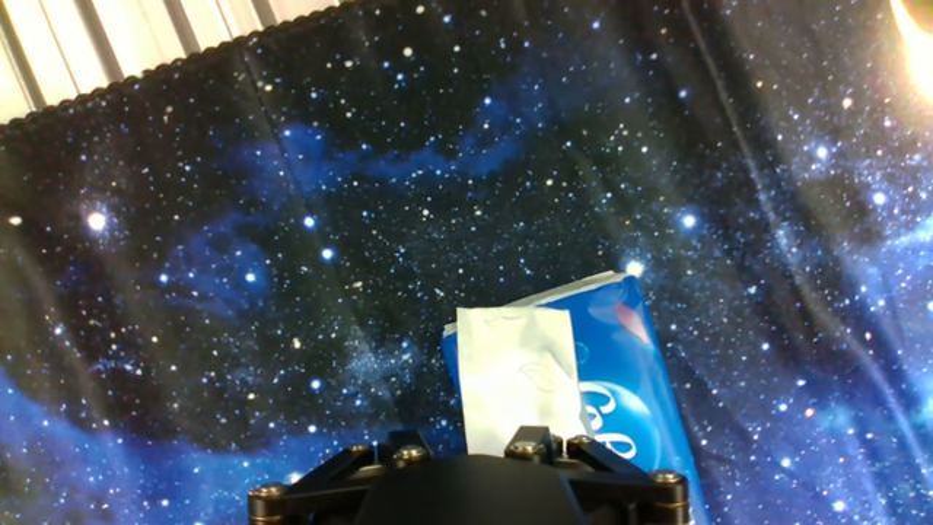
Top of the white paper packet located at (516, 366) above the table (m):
0.053
